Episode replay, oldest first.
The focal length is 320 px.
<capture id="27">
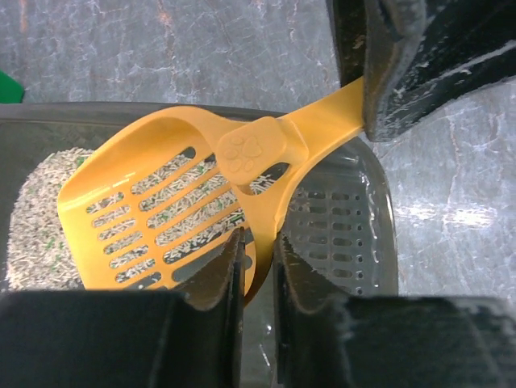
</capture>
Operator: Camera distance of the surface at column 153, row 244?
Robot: Its depth is about 0.168 meters.
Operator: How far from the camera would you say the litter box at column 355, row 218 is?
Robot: Estimated at 0.207 meters.
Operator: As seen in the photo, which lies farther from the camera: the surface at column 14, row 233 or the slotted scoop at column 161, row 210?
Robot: It would be the surface at column 14, row 233.
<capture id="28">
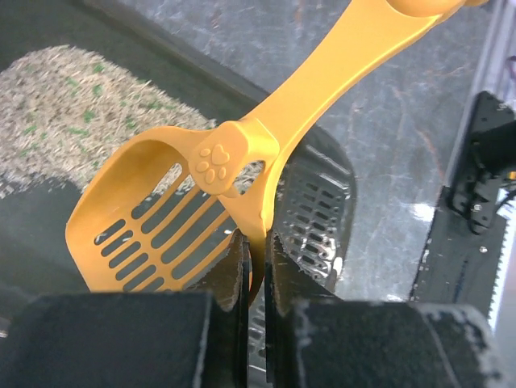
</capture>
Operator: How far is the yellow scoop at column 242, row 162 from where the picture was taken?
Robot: Roughly 0.109 meters.
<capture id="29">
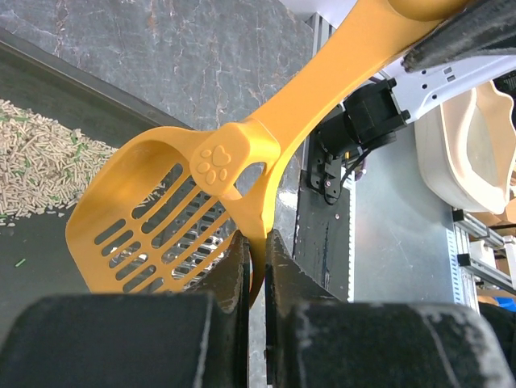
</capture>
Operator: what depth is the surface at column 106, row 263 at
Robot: I'd say 0.179 meters.
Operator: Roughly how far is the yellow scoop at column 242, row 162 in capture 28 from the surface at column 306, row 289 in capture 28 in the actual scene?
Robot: It comes to 0.050 meters.
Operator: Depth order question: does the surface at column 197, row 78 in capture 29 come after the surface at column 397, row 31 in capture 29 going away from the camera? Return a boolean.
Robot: True
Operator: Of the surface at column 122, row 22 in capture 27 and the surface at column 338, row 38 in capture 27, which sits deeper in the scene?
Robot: The surface at column 122, row 22 in capture 27, by depth.
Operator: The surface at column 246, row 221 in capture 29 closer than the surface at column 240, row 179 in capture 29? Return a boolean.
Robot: True
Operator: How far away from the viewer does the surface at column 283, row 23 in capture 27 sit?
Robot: Its depth is about 0.323 meters.
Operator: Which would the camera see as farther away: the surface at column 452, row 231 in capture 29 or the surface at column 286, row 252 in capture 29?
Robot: The surface at column 452, row 231 in capture 29 is farther.
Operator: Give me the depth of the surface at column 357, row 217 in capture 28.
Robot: Maybe 0.369 meters.
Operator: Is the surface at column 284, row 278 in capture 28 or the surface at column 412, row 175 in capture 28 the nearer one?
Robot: That would be the surface at column 284, row 278 in capture 28.
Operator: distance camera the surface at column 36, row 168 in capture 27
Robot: It's roughly 0.304 meters from the lens.
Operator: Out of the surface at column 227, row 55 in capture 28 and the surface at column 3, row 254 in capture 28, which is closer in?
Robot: It's the surface at column 3, row 254 in capture 28.
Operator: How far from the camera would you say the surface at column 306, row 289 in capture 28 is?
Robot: About 0.079 meters.
